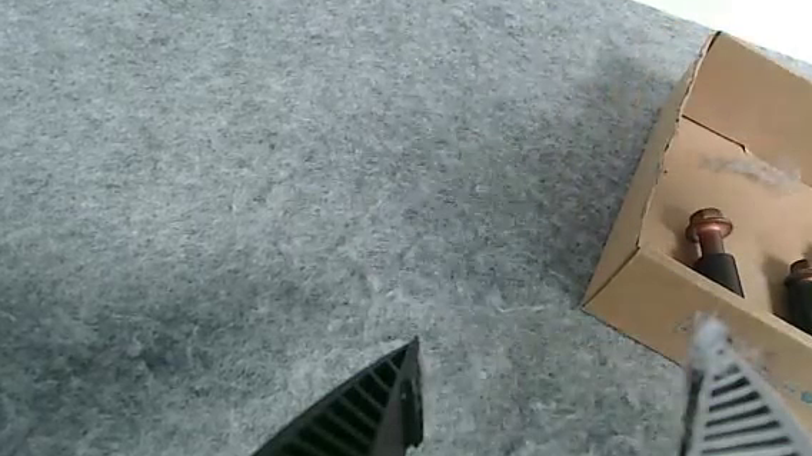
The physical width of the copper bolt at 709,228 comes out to 2 cm.
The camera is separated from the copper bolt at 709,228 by 29 cm.
